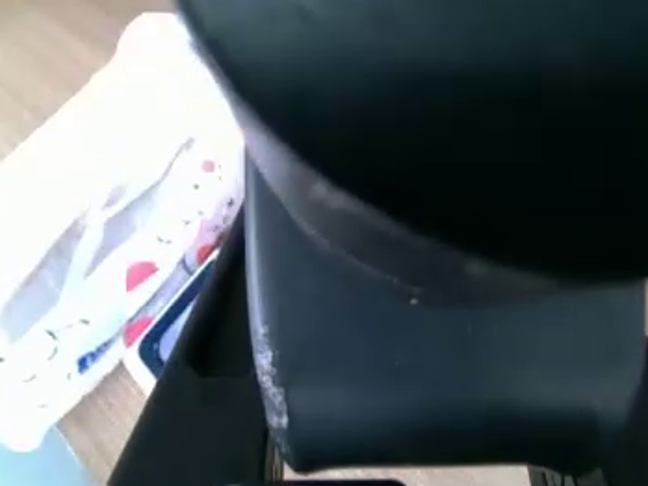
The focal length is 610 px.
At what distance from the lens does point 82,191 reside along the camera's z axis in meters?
0.544

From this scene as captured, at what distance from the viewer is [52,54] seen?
727 mm

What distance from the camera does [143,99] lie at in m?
0.517

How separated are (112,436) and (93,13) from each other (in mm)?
547

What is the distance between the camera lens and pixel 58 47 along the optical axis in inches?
28.88

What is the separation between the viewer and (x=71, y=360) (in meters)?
0.430

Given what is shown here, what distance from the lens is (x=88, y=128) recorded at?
53.2 cm

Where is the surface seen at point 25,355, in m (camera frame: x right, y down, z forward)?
(-0.202, 0.076, 0.414)

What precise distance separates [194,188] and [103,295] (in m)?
0.102

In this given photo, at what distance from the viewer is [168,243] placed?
44.1 centimetres

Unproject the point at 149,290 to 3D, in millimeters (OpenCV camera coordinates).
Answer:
(-122, 33, 430)

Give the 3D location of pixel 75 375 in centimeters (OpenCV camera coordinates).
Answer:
(-17.9, 9.5, 44.1)

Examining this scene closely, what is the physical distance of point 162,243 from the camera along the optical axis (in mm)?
441

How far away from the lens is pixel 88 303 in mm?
416
